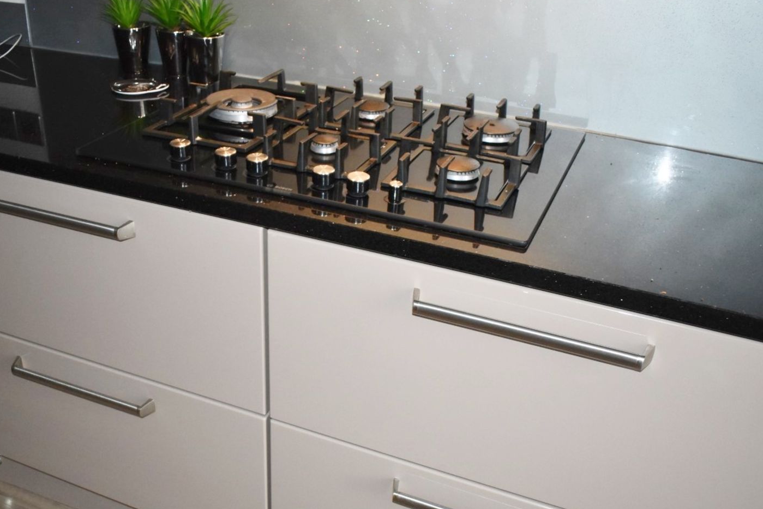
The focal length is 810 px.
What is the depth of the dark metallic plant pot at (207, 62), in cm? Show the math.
Endpoints: (204, 36), (204, 85)
Physical size ~ 10.2 cm
Size in the image = 85 - 36 = 49 px
Distance from the camera = focal length * physical size / size in the image = 810 * 10.2 / 49 = 168.6 cm
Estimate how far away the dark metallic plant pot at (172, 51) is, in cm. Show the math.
Endpoints: (170, 29), (172, 81)
Physical size ~ 10.9 cm
Size in the image = sqrt((172 - 170)**2 + (81 - 29)**2) = 52 px
Distance from the camera = focal length * physical size / size in the image = 810 * 10.9 / 52 = 169.8 cm
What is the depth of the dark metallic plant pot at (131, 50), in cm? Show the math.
Endpoints: (140, 22), (139, 78)
Physical size ~ 12.1 cm
Size in the image = sqrt((140 - 139)**2 + (78 - 22)**2) = 56 px
Distance from the camera = focal length * physical size / size in the image = 810 * 12.1 / 56 = 175.0 cm
